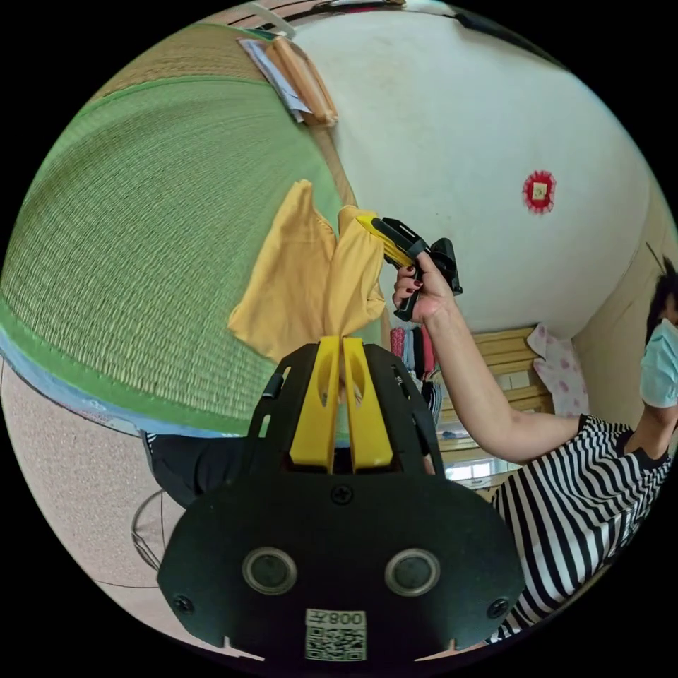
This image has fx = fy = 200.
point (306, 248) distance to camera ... 26.9cm
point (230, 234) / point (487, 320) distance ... 189.6cm
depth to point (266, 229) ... 20.2cm
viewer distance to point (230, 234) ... 14.9cm
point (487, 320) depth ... 144.5cm
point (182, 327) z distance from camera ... 10.5cm
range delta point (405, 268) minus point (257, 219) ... 9.8cm
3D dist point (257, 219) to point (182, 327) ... 15.3cm
